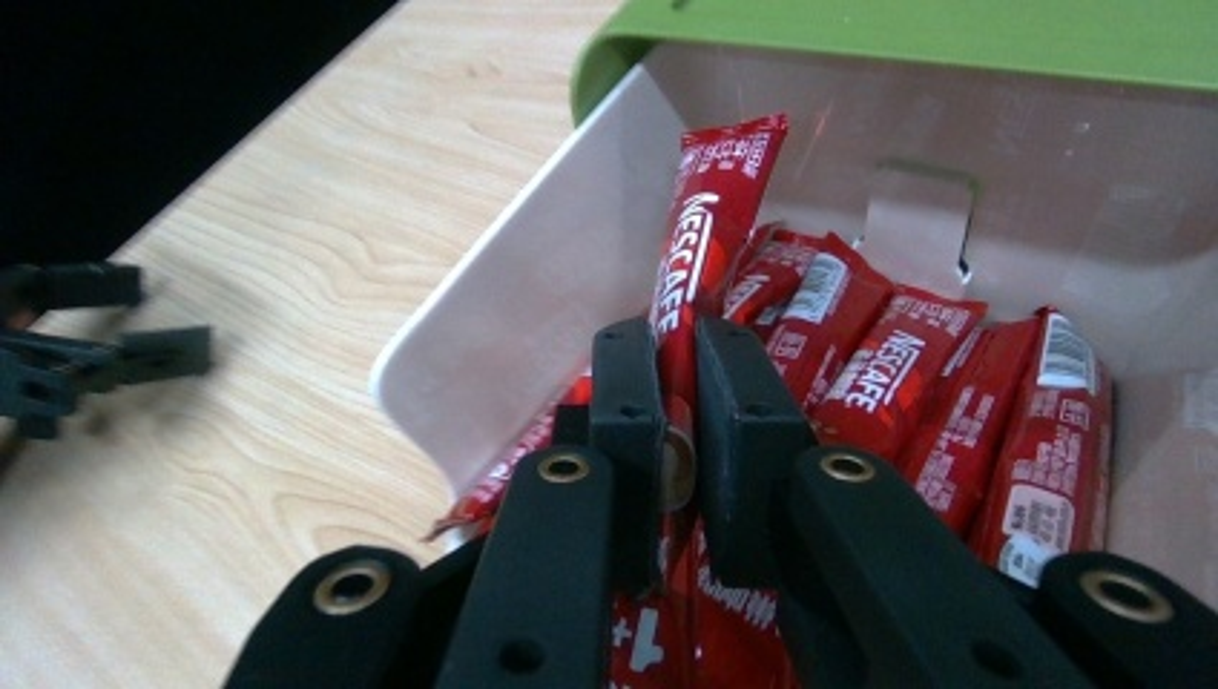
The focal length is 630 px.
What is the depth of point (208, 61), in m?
0.63
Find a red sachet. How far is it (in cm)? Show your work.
Location: (866, 417)
Opposite edges: (859, 344), (926, 389)
Apparent size = sqrt((926 - 859)^2 + (389 - 344)^2) = 81 px
Physical size ≈ 2.0 cm
Distance = focal length * physical size / apparent size = 630 * 2.0 / 81 = 15.6 cm
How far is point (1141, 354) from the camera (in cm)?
16.0
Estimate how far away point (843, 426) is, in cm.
14.8
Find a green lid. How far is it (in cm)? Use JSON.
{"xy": [1130, 41], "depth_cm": 10.5}
